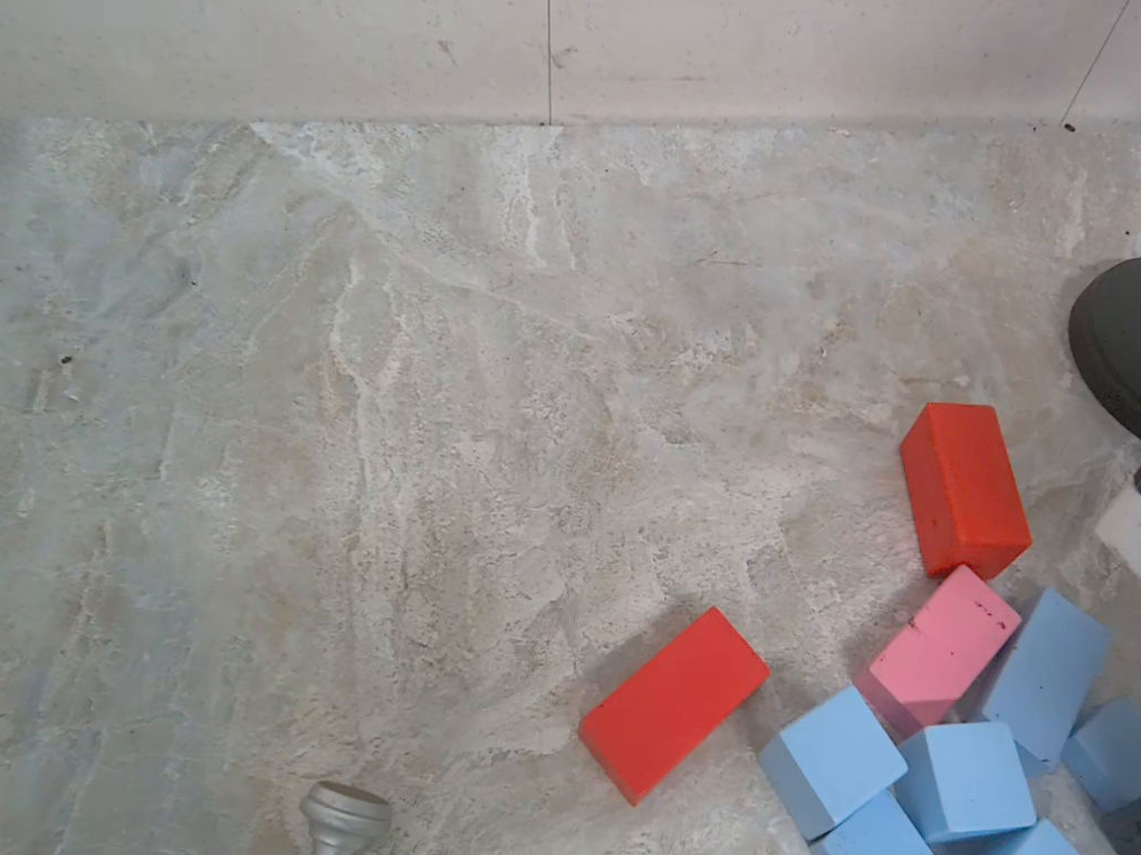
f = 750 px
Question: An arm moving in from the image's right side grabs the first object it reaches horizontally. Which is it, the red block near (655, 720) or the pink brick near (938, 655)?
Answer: the pink brick

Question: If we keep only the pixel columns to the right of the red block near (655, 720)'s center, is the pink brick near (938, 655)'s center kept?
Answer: yes

